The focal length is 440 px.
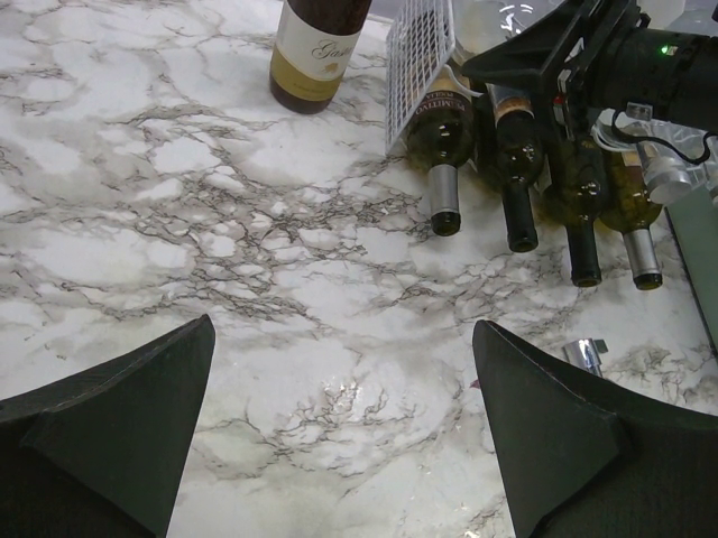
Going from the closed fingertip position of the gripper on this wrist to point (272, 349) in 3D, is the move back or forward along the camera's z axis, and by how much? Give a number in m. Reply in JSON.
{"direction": "forward", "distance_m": 0.214}

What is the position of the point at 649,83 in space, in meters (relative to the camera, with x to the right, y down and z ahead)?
(0.197, -0.132, 0.300)

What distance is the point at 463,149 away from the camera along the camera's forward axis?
1.493ft

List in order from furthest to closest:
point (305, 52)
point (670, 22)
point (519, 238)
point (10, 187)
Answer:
point (670, 22) → point (519, 238) → point (305, 52) → point (10, 187)

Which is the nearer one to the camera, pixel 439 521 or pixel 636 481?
pixel 636 481

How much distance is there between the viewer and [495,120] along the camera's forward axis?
1.558ft

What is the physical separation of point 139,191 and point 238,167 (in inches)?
3.59

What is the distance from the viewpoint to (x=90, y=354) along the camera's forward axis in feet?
1.032

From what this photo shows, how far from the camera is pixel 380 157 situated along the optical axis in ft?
1.625

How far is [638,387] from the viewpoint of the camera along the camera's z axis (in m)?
0.492

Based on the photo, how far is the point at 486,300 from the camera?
465 mm

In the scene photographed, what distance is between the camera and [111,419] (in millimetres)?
89

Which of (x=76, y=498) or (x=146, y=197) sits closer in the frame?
(x=76, y=498)

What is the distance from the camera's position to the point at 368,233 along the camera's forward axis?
0.446 m

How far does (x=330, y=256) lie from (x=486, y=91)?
267 mm

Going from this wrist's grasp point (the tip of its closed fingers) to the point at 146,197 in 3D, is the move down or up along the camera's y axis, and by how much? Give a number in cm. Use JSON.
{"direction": "up", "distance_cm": 8.5}

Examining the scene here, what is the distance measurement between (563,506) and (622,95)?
0.326 m

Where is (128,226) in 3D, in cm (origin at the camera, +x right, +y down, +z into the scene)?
(-19.4, -3.9, 36.2)

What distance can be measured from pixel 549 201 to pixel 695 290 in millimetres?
273

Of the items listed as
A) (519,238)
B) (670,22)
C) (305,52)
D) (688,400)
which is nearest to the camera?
(305,52)

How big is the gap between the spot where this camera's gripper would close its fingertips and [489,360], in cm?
4.9

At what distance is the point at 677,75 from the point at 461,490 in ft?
1.146

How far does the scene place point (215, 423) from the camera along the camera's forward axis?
1.069 feet

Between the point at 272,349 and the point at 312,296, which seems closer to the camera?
the point at 272,349

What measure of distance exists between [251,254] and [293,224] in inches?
2.06

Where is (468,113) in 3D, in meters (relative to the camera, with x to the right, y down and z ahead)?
(0.109, -0.166, 0.454)

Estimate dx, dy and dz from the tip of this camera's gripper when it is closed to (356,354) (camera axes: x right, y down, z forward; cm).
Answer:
(0.1, 5.2, 23.8)
